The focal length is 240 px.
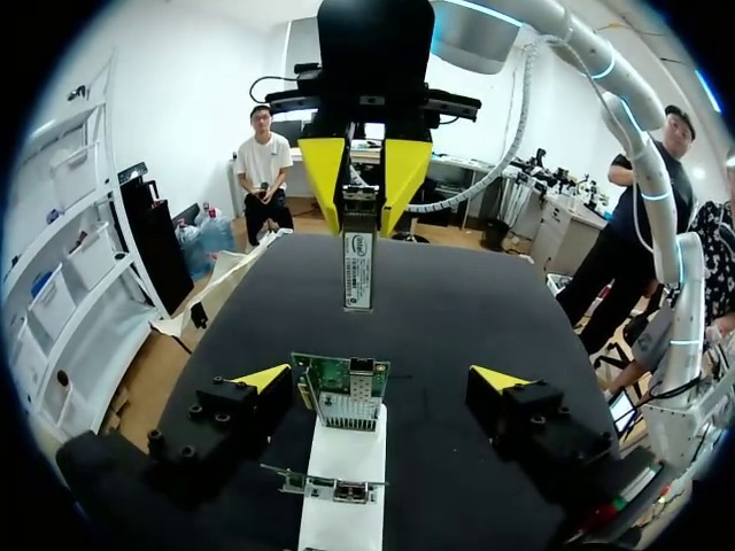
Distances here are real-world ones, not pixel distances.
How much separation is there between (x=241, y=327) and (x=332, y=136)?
349mm

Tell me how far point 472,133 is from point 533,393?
288.9cm

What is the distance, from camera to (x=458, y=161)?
84.62 inches

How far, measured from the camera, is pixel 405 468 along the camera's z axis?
8.01 inches

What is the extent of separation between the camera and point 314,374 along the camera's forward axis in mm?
156

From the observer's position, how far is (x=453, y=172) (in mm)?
2357

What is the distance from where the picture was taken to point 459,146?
2292 mm

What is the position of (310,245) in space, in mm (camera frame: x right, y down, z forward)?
(-161, -85, 554)

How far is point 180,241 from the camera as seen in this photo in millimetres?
1362

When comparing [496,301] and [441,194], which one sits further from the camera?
[441,194]

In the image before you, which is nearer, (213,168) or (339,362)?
(339,362)

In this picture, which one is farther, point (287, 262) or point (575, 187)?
point (575, 187)

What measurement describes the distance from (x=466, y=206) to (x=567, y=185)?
3.842 feet

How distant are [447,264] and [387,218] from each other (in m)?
0.463

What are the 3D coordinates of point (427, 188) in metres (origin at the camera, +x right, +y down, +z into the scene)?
(0.448, -0.842, 2.068)

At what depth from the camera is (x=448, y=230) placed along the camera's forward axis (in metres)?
2.478

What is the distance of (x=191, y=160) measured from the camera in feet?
4.896

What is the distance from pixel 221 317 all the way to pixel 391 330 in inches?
11.45

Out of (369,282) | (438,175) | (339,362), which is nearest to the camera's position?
(369,282)

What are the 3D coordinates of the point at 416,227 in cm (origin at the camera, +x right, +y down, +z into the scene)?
(38.6, -54.7, 243.0)

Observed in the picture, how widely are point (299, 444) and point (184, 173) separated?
92.96 inches

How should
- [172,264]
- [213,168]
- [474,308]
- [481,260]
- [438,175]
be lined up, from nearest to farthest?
[474,308] → [481,260] → [172,264] → [213,168] → [438,175]

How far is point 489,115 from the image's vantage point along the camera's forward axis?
2.027m
